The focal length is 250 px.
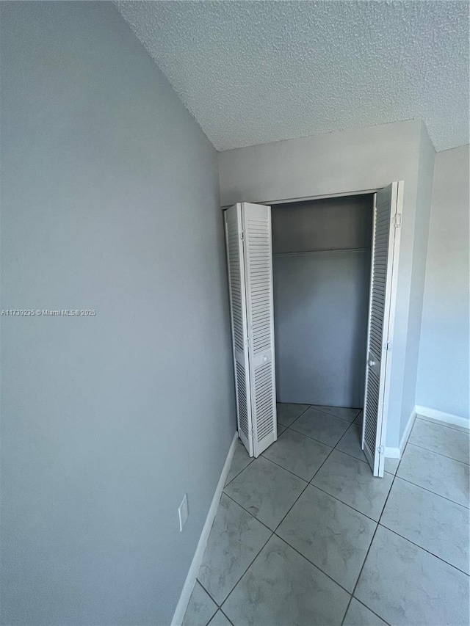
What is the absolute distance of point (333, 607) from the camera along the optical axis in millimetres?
1172

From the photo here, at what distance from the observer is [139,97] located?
952 millimetres

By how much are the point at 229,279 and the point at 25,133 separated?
5.08 ft

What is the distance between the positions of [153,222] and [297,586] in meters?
1.90

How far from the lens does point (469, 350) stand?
86.9 inches

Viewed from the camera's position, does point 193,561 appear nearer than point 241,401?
Yes

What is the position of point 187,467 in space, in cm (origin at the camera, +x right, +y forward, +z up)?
(-25, 130, -82)

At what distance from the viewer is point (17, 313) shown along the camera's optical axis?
0.53 m

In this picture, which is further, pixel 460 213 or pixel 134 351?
pixel 460 213

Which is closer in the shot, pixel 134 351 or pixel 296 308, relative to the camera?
pixel 134 351

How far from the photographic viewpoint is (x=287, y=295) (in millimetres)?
2709

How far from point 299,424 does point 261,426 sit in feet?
2.01

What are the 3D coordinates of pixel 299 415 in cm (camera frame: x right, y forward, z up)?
(70, 269, -111)

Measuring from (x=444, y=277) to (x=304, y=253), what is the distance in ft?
4.11

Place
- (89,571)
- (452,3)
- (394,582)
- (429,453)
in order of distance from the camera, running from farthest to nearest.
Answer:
(429,453), (394,582), (452,3), (89,571)

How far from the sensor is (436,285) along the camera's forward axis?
7.39ft

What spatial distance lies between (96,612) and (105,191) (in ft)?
4.11

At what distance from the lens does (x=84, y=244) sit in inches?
27.4

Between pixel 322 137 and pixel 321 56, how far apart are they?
0.70m

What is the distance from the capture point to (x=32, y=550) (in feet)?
1.80

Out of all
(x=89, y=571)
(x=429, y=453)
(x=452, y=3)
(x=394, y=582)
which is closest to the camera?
(x=89, y=571)

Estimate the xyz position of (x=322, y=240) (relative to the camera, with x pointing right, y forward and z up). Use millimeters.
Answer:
(888, 2512, 742)

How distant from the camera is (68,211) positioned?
0.65 m
